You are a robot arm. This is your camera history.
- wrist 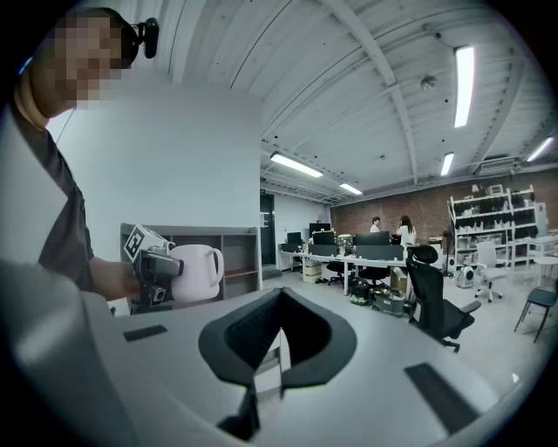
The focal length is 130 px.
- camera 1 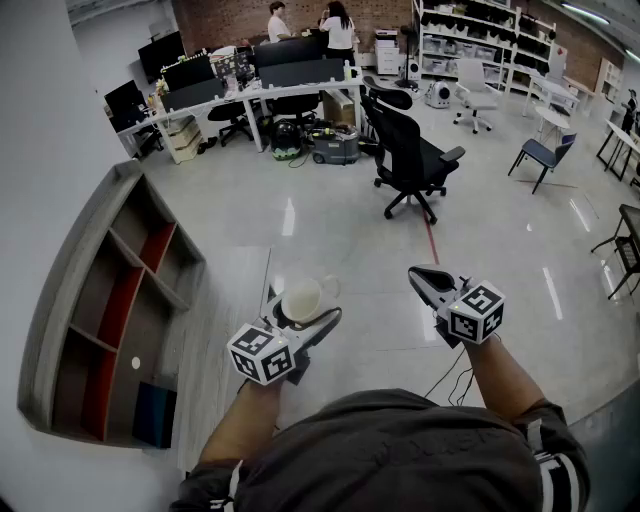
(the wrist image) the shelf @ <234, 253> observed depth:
0.96 m
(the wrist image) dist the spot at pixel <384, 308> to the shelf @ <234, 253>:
2.11 m
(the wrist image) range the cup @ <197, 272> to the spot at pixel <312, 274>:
3.35 m
